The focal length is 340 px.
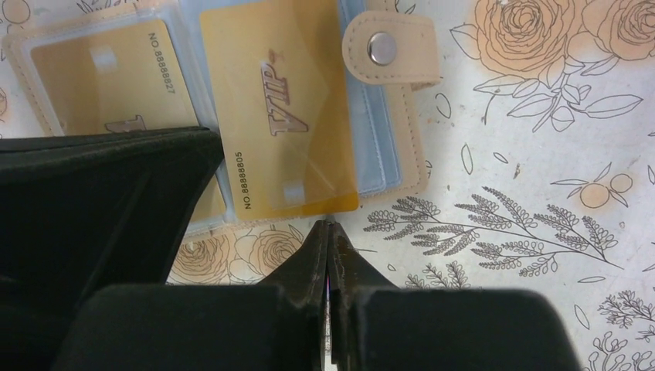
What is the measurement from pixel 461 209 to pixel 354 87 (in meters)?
0.07

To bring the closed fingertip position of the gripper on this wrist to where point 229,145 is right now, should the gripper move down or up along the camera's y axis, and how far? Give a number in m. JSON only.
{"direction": "up", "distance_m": 0.036}

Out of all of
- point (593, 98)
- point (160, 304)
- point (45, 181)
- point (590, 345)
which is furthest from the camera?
point (590, 345)

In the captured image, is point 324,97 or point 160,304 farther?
point 324,97

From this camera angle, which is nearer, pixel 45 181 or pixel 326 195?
pixel 45 181

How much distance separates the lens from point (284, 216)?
14.3 cm

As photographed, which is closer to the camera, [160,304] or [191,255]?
[160,304]

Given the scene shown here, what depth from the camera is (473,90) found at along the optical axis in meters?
0.14

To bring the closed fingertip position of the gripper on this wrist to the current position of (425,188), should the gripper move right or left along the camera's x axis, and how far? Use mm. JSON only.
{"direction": "right", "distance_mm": 42}

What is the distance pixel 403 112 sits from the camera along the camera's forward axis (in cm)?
13.7

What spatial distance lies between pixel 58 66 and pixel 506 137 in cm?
19.2

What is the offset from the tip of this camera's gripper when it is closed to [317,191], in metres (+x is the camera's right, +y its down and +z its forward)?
(-0.005, -0.017, -0.009)

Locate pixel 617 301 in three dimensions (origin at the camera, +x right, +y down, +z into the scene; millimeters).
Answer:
(129, 50, 148)

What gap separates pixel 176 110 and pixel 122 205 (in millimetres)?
53

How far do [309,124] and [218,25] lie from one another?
0.168ft

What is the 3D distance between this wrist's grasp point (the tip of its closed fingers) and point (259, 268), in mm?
41

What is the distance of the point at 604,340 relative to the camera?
0.501 feet

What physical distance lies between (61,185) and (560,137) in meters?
0.17

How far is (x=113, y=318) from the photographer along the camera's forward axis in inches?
1.24

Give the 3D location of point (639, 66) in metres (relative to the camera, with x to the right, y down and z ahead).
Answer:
(0.119, -0.047, 0.127)

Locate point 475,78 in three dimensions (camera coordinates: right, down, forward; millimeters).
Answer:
(58, -45, 134)

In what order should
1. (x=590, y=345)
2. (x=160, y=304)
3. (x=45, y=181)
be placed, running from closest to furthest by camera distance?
(x=160, y=304) → (x=45, y=181) → (x=590, y=345)

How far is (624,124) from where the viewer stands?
13.2 cm

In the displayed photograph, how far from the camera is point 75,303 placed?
0.311 ft

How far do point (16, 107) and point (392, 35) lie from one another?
0.567ft

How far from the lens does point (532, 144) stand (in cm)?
13.7

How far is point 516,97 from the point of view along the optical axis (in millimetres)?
134
